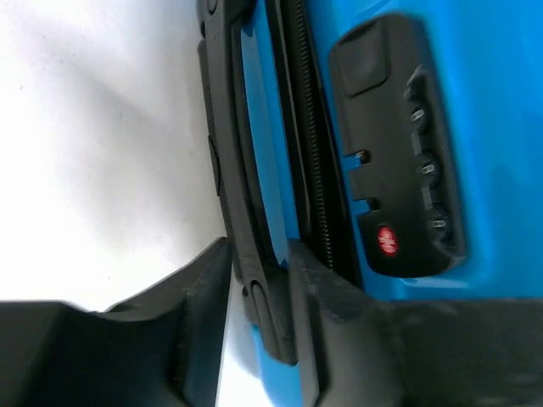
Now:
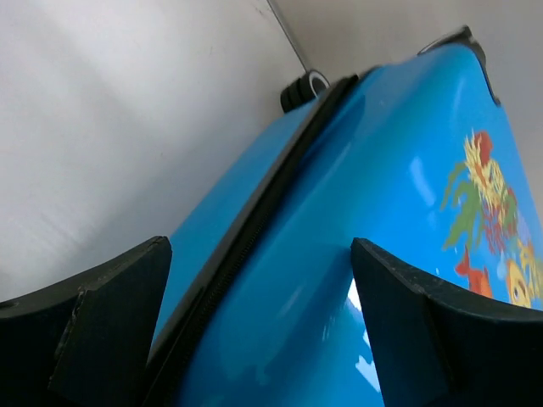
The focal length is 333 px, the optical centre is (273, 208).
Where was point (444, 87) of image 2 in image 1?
out of view
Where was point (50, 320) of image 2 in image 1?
on the gripper
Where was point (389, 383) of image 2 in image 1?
on the gripper
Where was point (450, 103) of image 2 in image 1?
out of view
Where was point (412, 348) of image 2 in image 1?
on the gripper
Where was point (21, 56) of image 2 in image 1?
out of view
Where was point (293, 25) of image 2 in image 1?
out of view
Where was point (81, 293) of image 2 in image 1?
on the gripper
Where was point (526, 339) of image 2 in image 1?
on the gripper
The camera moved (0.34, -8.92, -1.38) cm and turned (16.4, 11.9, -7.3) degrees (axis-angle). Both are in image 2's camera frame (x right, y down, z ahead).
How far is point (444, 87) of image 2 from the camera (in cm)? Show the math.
In image 1: out of view, so can't triangulate
Estimated depth ≈ 21.8 cm
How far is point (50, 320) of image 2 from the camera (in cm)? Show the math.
In image 1: it moves with the camera, so can't triangulate
Estimated depth ≈ 7.0 cm
